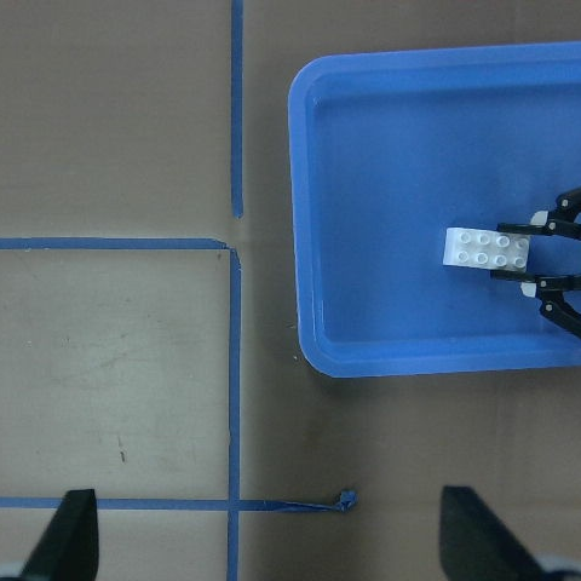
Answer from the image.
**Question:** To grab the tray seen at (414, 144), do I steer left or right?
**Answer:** right

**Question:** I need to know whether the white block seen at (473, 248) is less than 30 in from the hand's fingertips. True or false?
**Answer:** true

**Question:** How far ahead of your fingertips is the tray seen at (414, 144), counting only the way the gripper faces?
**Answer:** approximately 34.5 cm

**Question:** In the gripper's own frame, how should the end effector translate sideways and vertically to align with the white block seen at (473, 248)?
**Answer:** right 19.6 cm / up 6.1 cm

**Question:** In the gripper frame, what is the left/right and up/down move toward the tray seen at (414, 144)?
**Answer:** right 15.0 cm / up 15.1 cm

